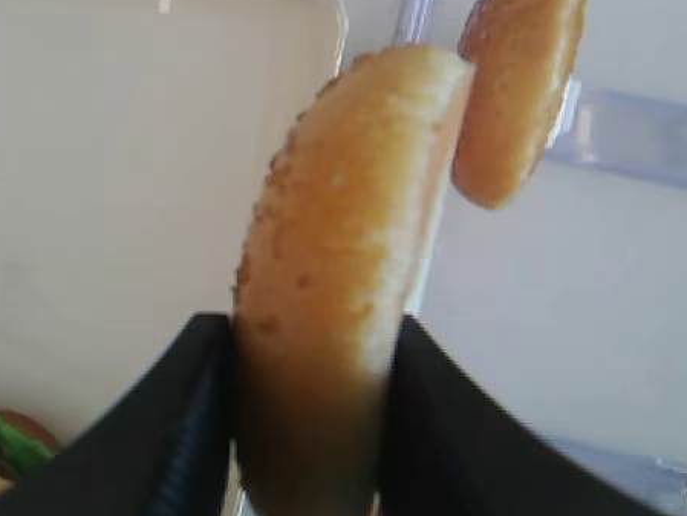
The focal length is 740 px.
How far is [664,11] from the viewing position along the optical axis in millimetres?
311

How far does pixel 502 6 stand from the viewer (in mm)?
243

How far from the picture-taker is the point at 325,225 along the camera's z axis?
9.8cm

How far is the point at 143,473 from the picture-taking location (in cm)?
7.3

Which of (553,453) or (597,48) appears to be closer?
(553,453)

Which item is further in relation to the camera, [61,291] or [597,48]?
[61,291]

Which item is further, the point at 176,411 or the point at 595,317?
the point at 595,317

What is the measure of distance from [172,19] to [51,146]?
0.081 metres

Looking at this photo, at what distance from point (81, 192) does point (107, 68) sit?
0.190 feet

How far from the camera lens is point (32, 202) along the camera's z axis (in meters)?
0.340

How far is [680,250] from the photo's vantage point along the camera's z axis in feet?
1.042

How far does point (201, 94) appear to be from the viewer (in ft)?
1.082

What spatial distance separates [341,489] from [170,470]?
3.5 centimetres

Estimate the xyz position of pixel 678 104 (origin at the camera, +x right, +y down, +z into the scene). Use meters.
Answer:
(0.137, -0.063, 0.313)

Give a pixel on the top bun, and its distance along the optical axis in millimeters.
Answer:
(338, 282), 96 millimeters

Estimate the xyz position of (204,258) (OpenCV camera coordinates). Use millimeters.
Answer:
(-63, 0, 335)

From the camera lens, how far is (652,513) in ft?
0.226
